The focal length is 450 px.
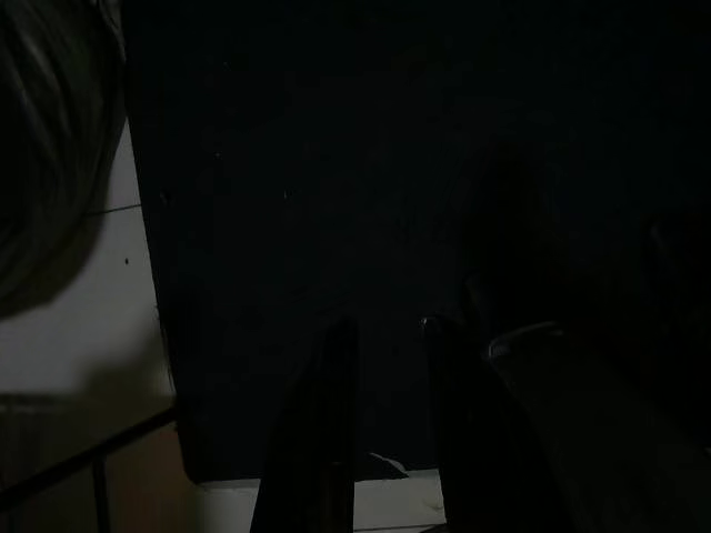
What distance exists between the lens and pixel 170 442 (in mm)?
793

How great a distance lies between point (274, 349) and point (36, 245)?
0.39 metres

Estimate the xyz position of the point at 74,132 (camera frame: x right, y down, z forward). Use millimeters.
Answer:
(-409, -187, 638)

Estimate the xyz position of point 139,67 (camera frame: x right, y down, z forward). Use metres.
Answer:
(-0.371, -0.329, 0.748)

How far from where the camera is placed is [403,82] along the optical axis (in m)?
0.68

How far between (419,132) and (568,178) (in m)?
0.23

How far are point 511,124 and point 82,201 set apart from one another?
0.69 meters

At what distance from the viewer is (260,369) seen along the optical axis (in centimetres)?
75.8

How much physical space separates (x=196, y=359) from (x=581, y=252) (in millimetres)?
648

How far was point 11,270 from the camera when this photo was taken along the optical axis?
64.4 centimetres

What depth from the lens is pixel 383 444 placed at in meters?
0.73

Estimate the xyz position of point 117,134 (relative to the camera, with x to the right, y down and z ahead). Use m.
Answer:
(-0.401, -0.212, 0.736)

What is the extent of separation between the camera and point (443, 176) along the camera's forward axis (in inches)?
26.56

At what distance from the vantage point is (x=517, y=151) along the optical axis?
66.2 cm

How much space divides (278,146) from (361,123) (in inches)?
5.48

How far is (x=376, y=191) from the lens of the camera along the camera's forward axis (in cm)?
69.6

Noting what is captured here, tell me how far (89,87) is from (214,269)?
321mm

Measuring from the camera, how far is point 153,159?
2.505 ft

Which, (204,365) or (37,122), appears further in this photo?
(204,365)
